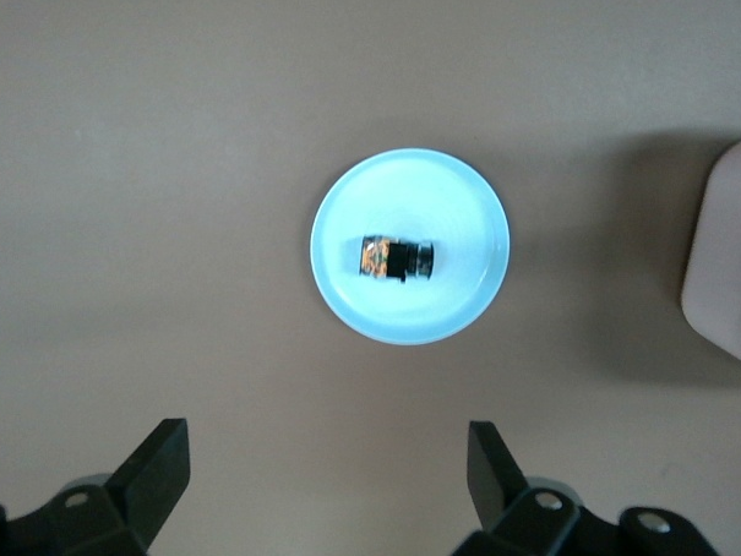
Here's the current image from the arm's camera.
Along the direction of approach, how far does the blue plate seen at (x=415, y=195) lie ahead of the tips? about 293mm
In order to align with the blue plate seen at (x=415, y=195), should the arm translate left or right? right
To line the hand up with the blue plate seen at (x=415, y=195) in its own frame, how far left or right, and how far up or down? right: 64mm, up: 105mm
